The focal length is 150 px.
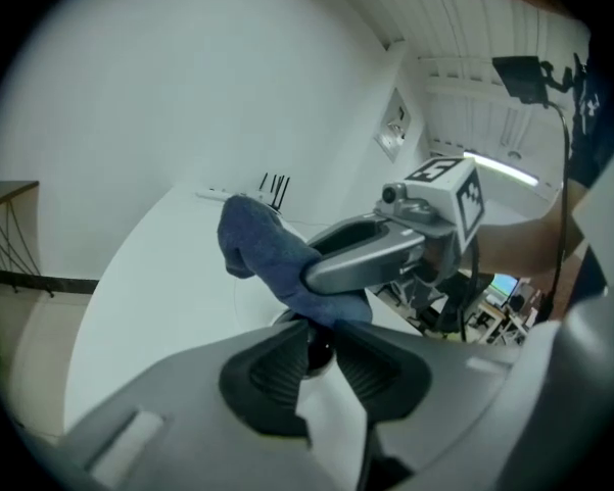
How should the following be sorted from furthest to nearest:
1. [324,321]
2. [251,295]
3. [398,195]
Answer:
1. [251,295]
2. [398,195]
3. [324,321]

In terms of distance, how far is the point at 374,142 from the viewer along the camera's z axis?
3.335 feet

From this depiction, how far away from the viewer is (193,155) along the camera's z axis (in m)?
0.65

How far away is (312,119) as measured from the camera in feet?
2.92

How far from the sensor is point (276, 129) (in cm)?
81.3

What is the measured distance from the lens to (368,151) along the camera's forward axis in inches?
40.73

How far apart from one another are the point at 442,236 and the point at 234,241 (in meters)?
0.15

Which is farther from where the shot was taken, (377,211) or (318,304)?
(377,211)

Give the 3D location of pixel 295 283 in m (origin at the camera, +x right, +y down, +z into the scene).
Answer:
(-0.008, 0.026, 0.105)

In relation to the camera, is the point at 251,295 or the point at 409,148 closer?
the point at 251,295

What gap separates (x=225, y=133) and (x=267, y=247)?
952 millimetres

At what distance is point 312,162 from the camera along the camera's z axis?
42.16 inches

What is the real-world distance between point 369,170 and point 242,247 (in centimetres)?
135.0

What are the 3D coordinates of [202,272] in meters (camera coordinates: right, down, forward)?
(-0.204, 0.052, 0.267)

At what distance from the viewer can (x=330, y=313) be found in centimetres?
10.5

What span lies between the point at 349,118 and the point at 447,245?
142.0 centimetres

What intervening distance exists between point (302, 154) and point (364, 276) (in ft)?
3.67

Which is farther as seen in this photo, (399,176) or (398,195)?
(399,176)

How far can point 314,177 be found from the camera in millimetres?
1142

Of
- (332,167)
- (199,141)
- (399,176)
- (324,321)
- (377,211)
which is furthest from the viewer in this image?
(399,176)

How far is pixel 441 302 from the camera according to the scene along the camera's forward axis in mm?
906

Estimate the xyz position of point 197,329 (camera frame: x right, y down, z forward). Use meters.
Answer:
(-0.149, 0.113, 0.169)

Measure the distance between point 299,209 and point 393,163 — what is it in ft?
3.47
